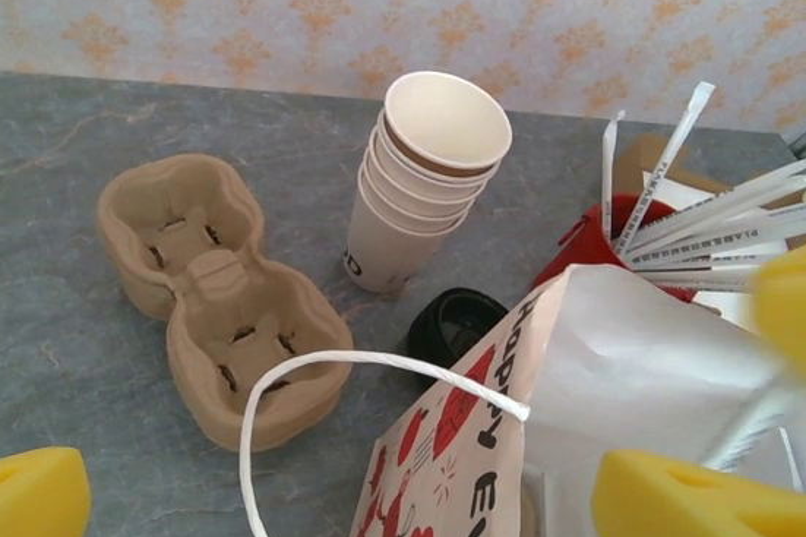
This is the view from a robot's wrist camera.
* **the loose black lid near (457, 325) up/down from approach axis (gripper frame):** down by 17.2 cm
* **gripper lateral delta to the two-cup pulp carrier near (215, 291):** left by 8.1 cm
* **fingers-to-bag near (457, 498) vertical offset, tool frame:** down by 9.4 cm
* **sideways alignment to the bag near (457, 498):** right by 4.3 cm
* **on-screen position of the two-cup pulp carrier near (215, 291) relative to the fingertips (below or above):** above
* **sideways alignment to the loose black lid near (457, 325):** right by 9.3 cm
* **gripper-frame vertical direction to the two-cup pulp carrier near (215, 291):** down
